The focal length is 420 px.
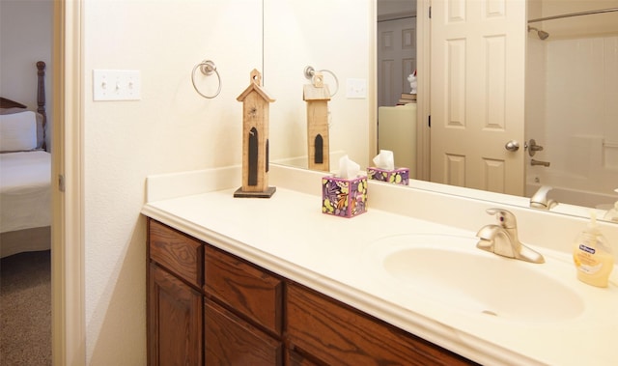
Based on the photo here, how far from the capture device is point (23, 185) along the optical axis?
271cm

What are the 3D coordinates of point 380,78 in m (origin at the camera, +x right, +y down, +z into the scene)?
(0.24, -0.34, 1.37)

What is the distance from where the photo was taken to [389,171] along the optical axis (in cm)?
136

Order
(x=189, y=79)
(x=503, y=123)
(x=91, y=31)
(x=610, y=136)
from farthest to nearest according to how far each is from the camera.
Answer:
(x=189, y=79), (x=91, y=31), (x=503, y=123), (x=610, y=136)

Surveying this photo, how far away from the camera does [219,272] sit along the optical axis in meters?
1.11

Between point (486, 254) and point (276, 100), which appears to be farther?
point (276, 100)

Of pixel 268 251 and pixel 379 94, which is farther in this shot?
pixel 379 94

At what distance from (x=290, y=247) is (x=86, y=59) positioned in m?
0.90

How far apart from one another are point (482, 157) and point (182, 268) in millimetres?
925

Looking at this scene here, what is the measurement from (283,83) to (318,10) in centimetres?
33

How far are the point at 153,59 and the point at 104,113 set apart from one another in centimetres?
26

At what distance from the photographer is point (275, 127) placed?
181 centimetres

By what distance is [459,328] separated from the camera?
24.5 inches

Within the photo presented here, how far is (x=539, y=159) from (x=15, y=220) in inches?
117

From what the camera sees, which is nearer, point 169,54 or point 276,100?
point 169,54

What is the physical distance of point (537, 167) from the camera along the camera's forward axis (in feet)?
3.48

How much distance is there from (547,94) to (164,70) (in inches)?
47.5

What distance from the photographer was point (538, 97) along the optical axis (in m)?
1.03

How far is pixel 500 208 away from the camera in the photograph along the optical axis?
1074mm

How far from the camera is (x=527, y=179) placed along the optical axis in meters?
1.08

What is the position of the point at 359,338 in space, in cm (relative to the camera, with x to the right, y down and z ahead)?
(9, 28, 75)

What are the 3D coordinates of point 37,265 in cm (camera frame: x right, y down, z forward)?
(-191, 58, 294)

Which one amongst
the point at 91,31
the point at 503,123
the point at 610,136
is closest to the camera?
the point at 610,136
